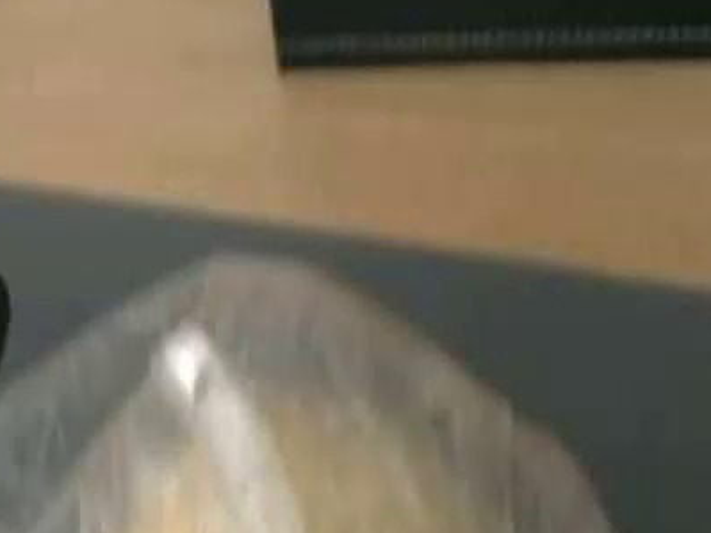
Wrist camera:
Question: Tell me if the spot at (649, 303) is beyond 0.6 metres from the camera.
Answer: nope

Question: At what distance from the camera does the spot at (230, 193) appear, in m?
Answer: 0.335 metres

Question: How far away does the spot at (195, 270) sit from the point where this was shot, in m?
Answer: 0.295 metres

